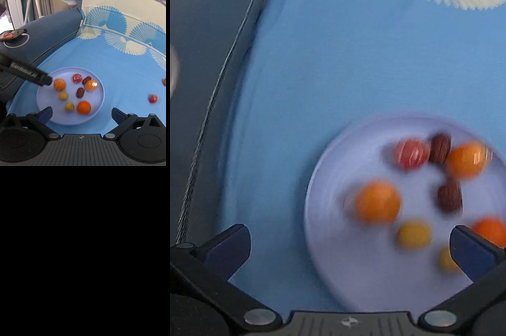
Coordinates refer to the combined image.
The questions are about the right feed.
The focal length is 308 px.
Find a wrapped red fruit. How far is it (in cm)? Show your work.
Position in the image: (411, 153)
Edge pixels: (394, 157), (429, 152)
Apparent size = sqrt((429 - 394)^2 + (157 - 152)^2) = 35 px
Actual size: about 3.3 cm
Depth = focal length * actual size / apparent size = 308 * 3.3 / 35 = 29.0 cm
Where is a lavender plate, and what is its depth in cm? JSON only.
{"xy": [320, 191], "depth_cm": 25.0}
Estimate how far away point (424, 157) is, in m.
0.27
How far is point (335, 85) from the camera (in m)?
0.33
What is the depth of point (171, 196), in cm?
19.1
